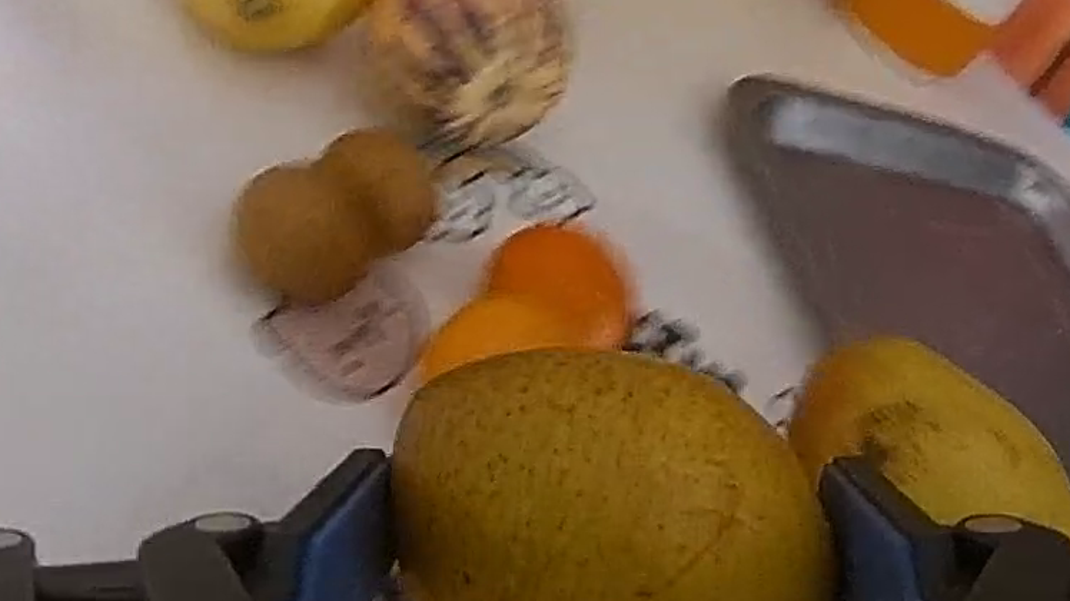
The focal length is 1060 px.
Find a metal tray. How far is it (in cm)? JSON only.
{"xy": [904, 225], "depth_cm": 38.1}
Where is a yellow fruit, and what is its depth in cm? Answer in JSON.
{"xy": [611, 535], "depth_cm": 12.4}
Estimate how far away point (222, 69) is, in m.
0.25
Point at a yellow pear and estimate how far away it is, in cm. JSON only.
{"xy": [897, 405], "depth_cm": 18.0}
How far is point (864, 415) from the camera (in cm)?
18.1
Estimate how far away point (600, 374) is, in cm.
13.9
